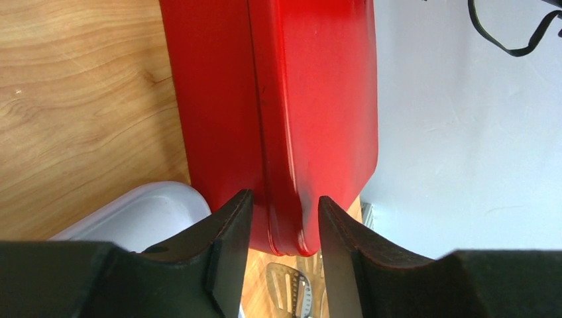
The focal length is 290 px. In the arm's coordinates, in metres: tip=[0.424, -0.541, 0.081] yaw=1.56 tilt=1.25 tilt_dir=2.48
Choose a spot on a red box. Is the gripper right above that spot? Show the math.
Red box: pixel (274, 57)
Where the gripper would land: (284, 197)
Error right in the image ≈ -0.025 m
Error up in the image ≈ 0.064 m
Image right, in the arm's axes = (cos(yaw), sin(yaw)) = (cos(1.56), sin(1.56)) = (0.011, 1.000)
Image up, in the arm's axes = (-sin(yaw), cos(yaw)) = (-1.000, 0.011)
Move = error right × image right + error up × image up = -0.025 × (0.011, 1.000) + 0.064 × (-1.000, 0.011) = (-0.064, -0.024) m
New position = tip + move = (0.424, -0.541) + (-0.064, -0.024) = (0.360, -0.565) m
Distance to move = √((-0.064)² + (-0.024)²) = 0.068 m
Lined up (within 0.02 m)? 0.068 ≥ 0.02, so no
